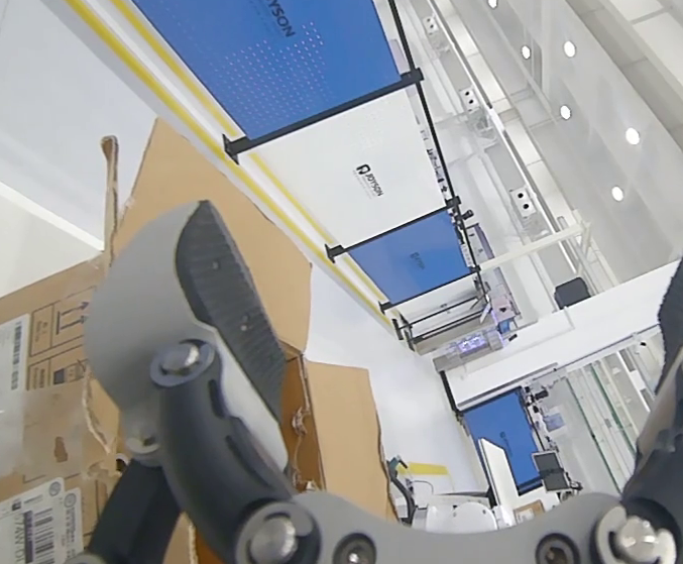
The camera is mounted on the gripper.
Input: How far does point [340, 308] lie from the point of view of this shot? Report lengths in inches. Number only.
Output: 150.0
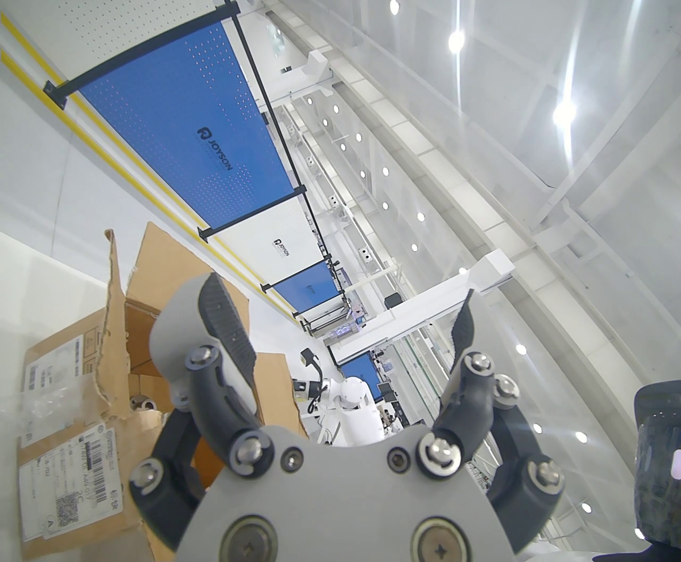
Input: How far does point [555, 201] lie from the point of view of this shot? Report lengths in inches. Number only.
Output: 156.4
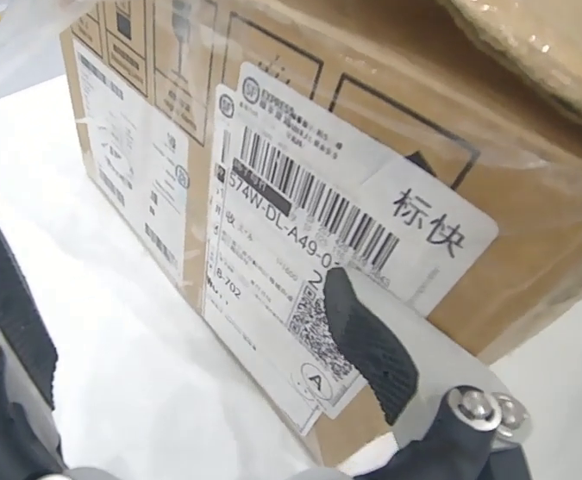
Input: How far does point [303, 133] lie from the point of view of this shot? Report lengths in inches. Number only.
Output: 4.2
